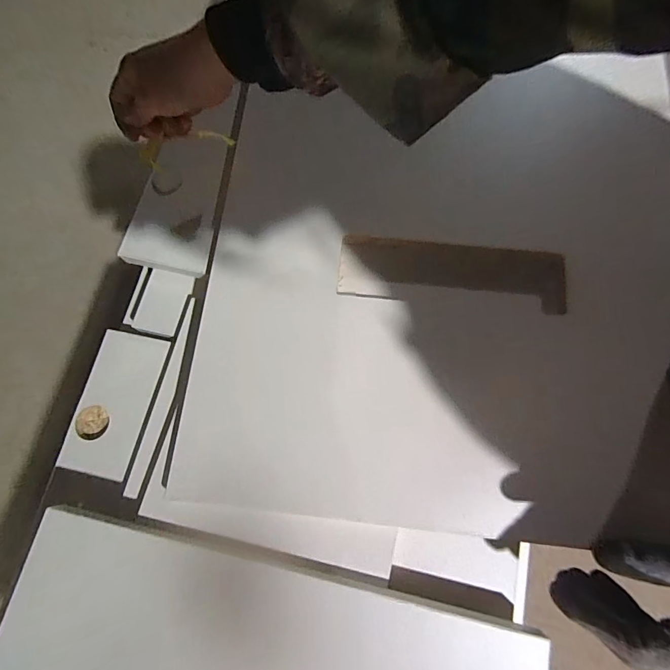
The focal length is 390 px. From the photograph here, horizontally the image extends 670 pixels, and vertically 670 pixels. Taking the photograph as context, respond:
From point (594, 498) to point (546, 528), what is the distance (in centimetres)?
5.2

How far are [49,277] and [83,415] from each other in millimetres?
1149

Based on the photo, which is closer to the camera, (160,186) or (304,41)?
(304,41)

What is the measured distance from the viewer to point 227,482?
1.106ft

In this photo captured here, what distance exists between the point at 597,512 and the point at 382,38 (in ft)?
1.310

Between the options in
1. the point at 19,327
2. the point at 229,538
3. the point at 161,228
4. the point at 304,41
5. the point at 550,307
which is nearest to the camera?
the point at 304,41

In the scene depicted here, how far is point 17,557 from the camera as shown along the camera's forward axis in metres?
1.043

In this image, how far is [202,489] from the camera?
331 mm

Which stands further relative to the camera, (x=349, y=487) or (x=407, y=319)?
(x=407, y=319)

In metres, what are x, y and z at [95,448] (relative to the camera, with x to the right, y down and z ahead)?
(-0.242, 0.115, 0.396)

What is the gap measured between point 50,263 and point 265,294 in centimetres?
129.0

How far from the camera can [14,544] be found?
105.4cm

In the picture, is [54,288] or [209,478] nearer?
[209,478]

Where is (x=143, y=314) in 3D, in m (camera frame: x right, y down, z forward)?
(-0.221, -0.023, 0.454)

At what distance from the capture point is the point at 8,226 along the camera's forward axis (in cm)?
130.3

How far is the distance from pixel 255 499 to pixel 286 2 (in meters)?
0.373

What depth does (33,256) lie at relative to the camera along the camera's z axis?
1.304 meters

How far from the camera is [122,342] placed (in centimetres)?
42.4

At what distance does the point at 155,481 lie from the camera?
35.5 centimetres

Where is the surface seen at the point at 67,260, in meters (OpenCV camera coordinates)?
(-0.898, -0.249, 1.320)

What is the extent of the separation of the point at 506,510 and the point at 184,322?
35.3cm

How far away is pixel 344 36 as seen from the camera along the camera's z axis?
0.268m

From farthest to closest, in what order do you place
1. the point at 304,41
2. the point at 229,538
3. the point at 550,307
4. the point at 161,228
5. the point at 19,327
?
the point at 19,327
the point at 161,228
the point at 550,307
the point at 229,538
the point at 304,41
